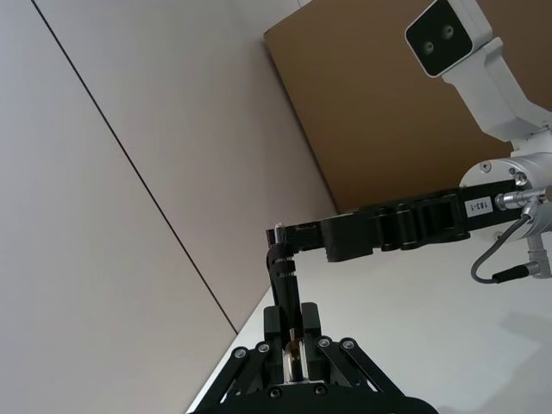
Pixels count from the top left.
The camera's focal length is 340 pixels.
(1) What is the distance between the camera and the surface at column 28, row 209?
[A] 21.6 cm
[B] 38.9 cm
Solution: B
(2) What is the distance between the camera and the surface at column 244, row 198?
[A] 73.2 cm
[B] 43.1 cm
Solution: A
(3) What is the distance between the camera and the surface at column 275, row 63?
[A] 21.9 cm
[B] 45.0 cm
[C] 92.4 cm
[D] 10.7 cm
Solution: C
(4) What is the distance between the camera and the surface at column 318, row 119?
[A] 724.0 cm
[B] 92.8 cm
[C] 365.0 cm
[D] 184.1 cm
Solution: B
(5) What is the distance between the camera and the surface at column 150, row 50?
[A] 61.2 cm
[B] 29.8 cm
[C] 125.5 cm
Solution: A
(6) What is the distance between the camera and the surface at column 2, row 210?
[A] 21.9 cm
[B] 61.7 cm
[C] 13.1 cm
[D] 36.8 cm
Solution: D
